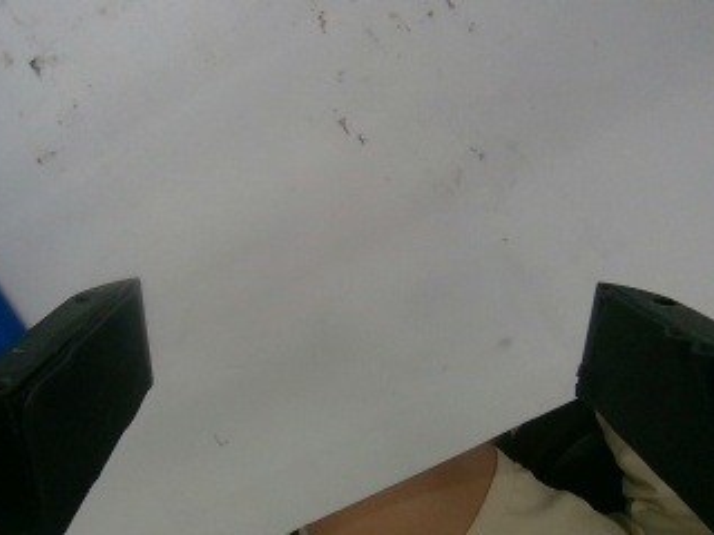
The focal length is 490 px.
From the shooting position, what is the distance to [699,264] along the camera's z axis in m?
0.226

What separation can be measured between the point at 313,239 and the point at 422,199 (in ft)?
0.173

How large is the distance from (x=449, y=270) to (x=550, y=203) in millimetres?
52

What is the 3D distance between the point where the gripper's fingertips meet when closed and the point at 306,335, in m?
0.122

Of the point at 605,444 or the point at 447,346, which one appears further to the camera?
the point at 605,444

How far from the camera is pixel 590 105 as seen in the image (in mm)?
215

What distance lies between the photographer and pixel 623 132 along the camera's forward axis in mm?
217

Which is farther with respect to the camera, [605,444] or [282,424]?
[605,444]

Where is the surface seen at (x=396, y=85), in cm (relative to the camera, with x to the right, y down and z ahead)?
(1.7, -7.9, 21.3)

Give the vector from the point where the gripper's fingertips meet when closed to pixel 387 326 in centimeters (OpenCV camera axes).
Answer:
(1.4, 2.0, 11.6)

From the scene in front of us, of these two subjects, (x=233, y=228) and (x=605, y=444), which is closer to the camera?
(x=233, y=228)

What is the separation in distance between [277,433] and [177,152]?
14.4 centimetres

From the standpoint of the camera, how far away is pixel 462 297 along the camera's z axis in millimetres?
228

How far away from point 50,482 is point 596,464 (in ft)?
1.559

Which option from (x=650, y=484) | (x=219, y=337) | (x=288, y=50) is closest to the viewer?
(x=288, y=50)

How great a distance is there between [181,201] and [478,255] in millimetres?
139

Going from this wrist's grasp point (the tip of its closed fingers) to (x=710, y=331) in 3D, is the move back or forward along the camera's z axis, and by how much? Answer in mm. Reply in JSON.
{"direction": "back", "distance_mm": 38}

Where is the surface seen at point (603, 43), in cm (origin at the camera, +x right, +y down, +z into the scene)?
(10.3, -9.4, 21.1)

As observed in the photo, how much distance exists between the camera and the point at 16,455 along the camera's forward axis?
0.187 feet

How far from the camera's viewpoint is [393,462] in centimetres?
24.1

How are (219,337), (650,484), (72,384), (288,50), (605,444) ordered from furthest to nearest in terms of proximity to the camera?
(605,444) → (650,484) → (219,337) → (288,50) → (72,384)

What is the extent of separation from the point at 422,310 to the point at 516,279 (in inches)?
1.74

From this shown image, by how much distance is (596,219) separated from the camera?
223mm

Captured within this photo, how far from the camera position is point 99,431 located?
3.00 inches

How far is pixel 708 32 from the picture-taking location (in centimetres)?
21.1

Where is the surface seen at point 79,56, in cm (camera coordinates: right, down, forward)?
(-12.7, -9.7, 21.0)

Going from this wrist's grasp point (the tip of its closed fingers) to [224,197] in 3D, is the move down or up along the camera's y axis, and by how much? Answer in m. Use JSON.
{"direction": "up", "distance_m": 0.040}
